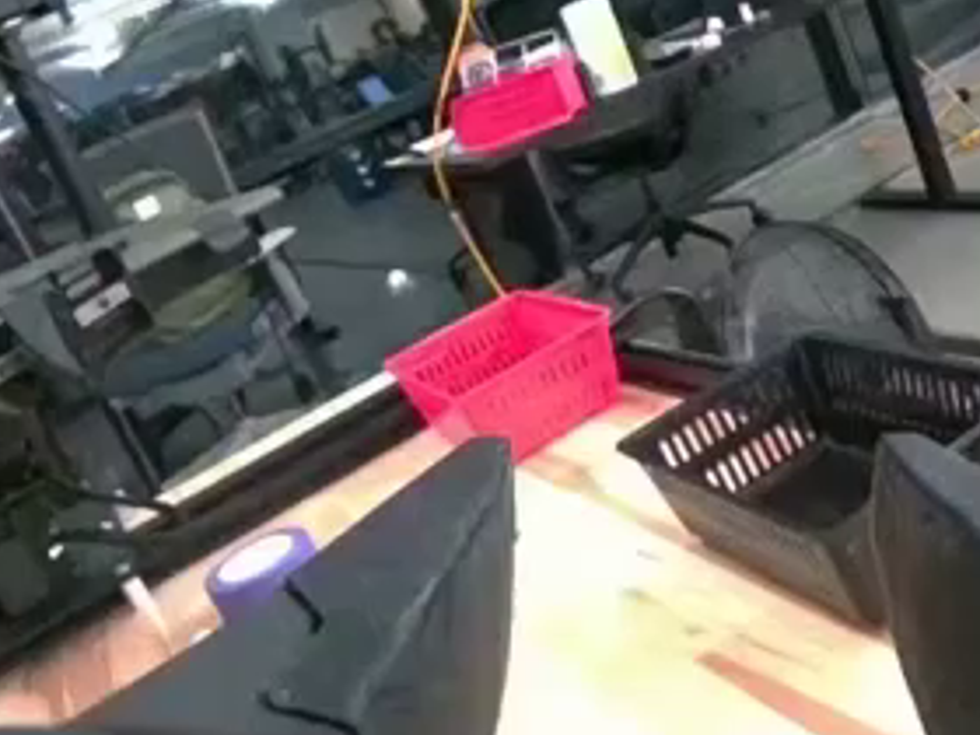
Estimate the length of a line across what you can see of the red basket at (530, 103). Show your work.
Real size ≈ 29.6 cm
Edge pixels: (457, 130), (577, 82)
Size in pixels = √((577 - 457)² + (130 - 82)²) = 129 px
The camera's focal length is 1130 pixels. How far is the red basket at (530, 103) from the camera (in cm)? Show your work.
Depth = focal length · real size / size in pixels = 1130 · 29.6 / 129 = 259.3 cm
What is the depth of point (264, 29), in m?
3.947
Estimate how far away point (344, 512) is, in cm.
71.0
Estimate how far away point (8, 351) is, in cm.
56.5
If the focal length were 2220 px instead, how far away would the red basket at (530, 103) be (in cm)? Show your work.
Depth = focal length · real size / size in pixels = 2220 · 29.6 / 129 = 509.4 cm
